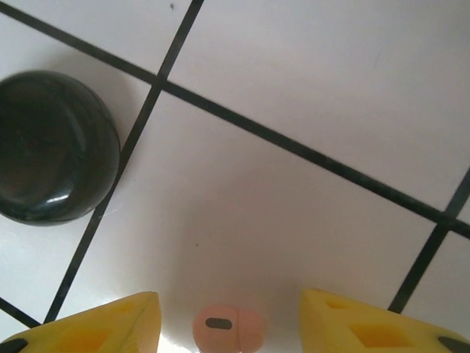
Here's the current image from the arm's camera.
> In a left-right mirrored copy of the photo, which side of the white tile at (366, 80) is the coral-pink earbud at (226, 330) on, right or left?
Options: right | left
right
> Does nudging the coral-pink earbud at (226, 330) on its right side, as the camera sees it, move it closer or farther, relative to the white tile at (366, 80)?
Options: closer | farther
farther
